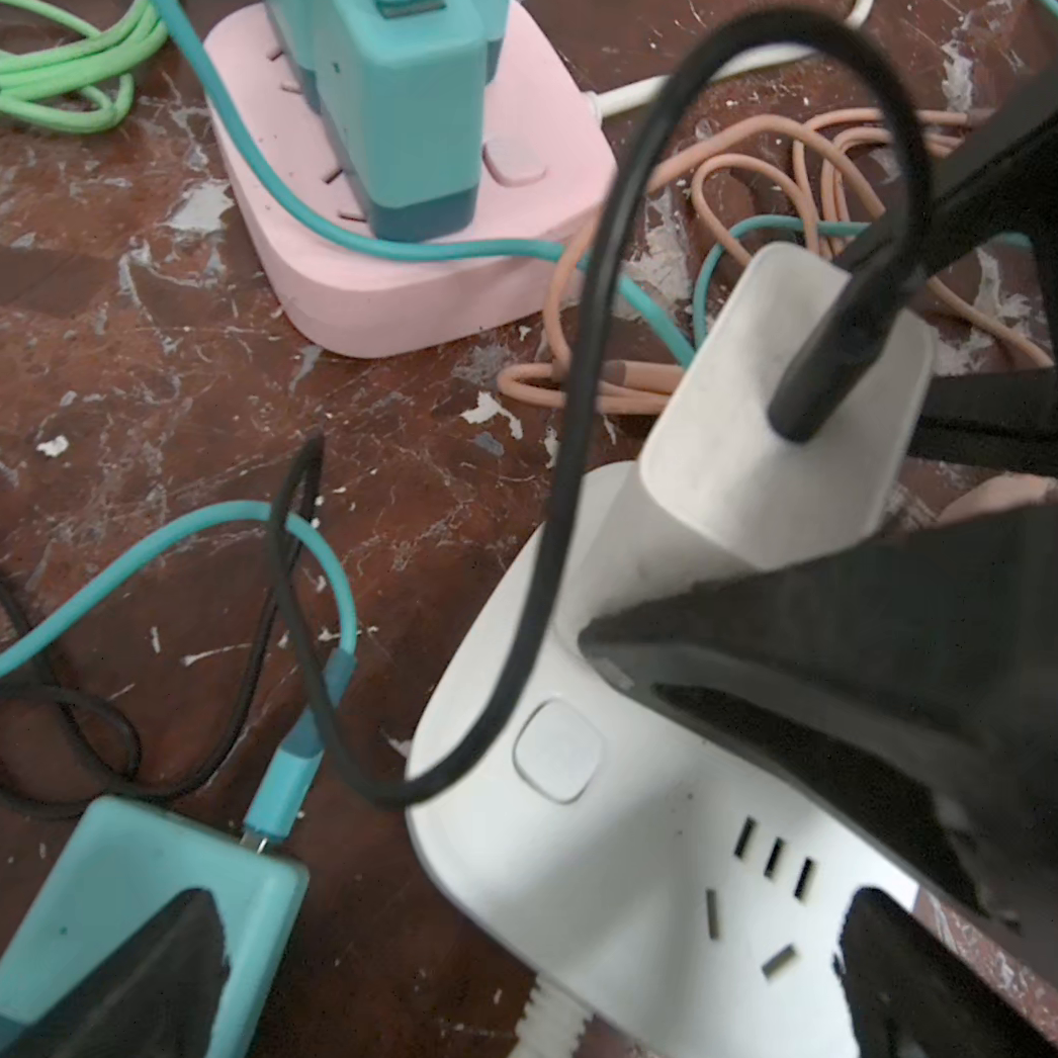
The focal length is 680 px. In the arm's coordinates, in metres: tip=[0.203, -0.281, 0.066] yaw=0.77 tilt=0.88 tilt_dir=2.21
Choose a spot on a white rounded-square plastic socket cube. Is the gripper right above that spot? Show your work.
White rounded-square plastic socket cube: pixel (615, 862)
Going straight down, the gripper lands at: (501, 918)
Error right in the picture: about 0.020 m
Error up in the picture: about 0.008 m
Picture right, in the arm's axes = (cos(yaw), sin(yaw)) = (cos(0.77), sin(0.77)) = (0.718, 0.696)
Picture up, in the arm's axes = (-sin(yaw), cos(yaw)) = (-0.696, 0.718)
Move = error right * picture right + error up * picture up = 0.020 * (0.718, 0.696) + 0.008 * (-0.696, 0.718) = (0.009, 0.020) m
New position = tip + move = (0.203, -0.281) + (0.009, 0.020) = (0.212, -0.261) m
Length of the move = sqrt(0.009^2 + 0.020^2) = 0.022 m
Lined up (within 0.02 m)? 0.022 >= 0.02, so no
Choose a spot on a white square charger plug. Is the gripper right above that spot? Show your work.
White square charger plug: pixel (741, 465)
Going straight down, the gripper lands at: (501, 918)
Error right in the picture: about 0.023 m
Error up in the picture: about 0.054 m
Picture right, in the arm's axes = (cos(yaw), sin(yaw)) = (cos(0.77), sin(0.77)) = (0.718, 0.696)
Picture up, in the arm's axes = (-sin(yaw), cos(yaw)) = (-0.696, 0.718)
Move = error right * picture right + error up * picture up = 0.023 * (0.718, 0.696) + 0.054 * (-0.696, 0.718) = (-0.021, 0.055) m
New position = tip + move = (0.203, -0.281) + (-0.021, 0.055) = (0.182, -0.226) m
Length of the move = sqrt((-0.021)^2 + 0.055^2) = 0.059 m
Lined up (within 0.02 m)? 0.059 >= 0.02, so no
